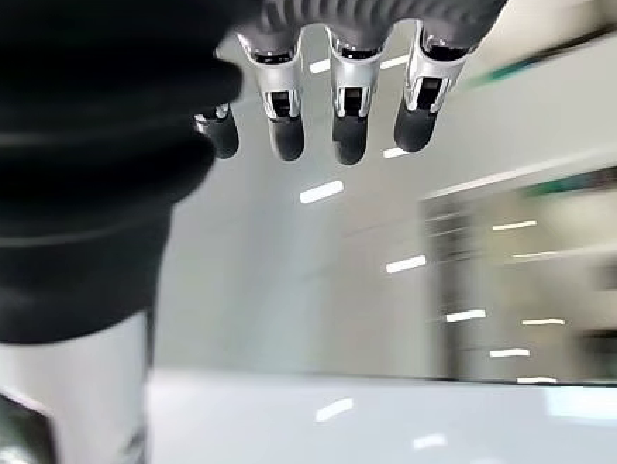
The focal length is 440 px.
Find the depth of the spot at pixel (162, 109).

5.8 cm

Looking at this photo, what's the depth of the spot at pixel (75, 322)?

6.6 cm

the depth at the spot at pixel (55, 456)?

7.9 cm

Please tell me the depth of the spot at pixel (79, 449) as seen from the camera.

8.0 cm

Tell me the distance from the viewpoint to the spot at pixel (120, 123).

5.5 cm

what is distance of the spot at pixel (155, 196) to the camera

6.3 cm

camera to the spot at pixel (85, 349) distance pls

7.0 cm

